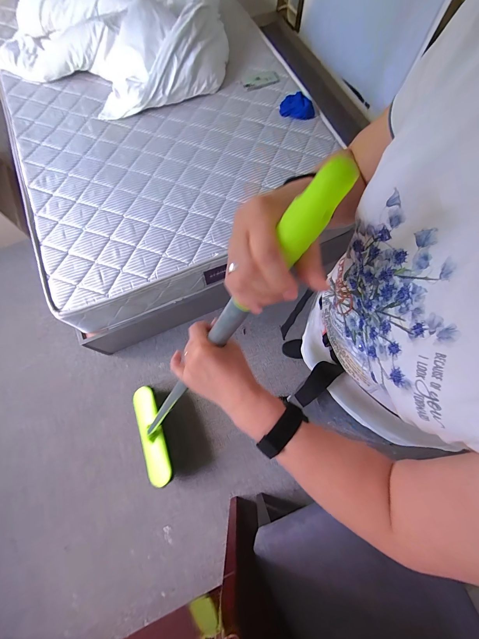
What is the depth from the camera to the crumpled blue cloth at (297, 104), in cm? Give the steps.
Edges: (279, 109), (314, 109)
True size across the line of sight ≈ 15.0 cm
Size in pixels = 314 − 279 = 35 px
Focal length ≈ 270 px
Depth = focal length × true size / size in pixels = 270 × 15.0 / 35 = 115.7 cm
